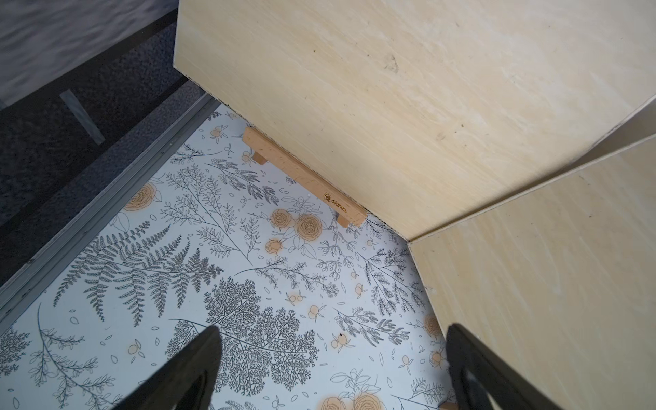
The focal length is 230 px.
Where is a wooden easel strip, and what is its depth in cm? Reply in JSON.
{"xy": [263, 146], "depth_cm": 30.2}
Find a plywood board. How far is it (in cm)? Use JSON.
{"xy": [434, 103], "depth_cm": 23.6}
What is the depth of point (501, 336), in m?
0.24
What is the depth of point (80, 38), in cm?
21.4
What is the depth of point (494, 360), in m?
0.07
